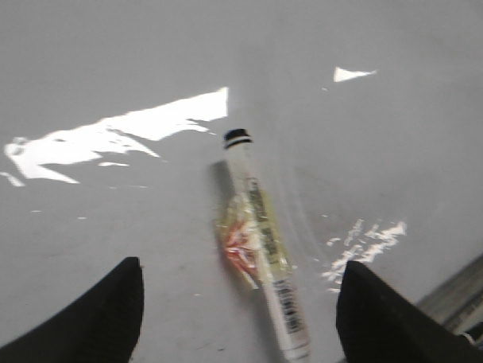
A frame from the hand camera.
**For the next grasp on the marker at (274, 268), shift left or shift right?**
Right.

**How much does the wrist need to advance for the fingertips to be even with the marker at (274, 268)? No need to be exact. Spell it out.**
Six centimetres.

